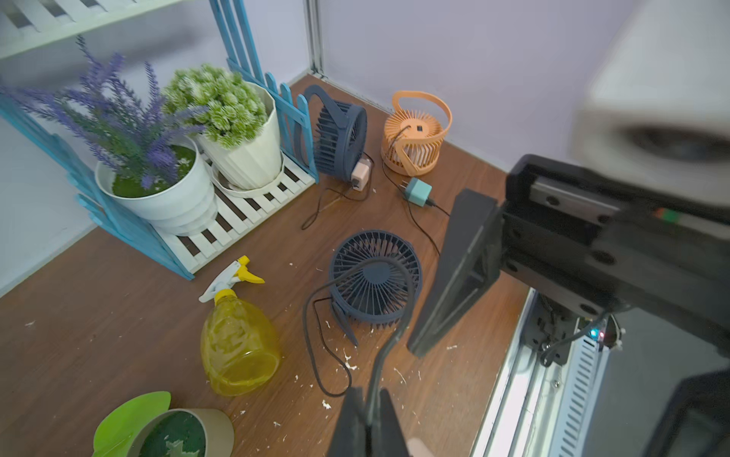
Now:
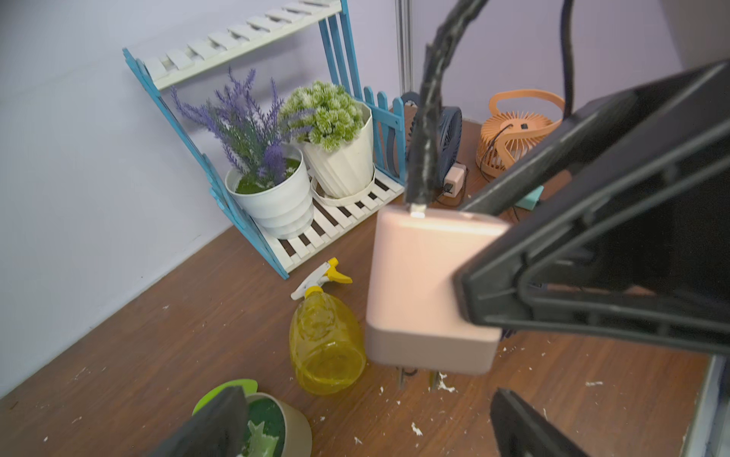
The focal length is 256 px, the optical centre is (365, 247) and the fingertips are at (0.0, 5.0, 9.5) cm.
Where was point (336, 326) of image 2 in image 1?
[249, 335]
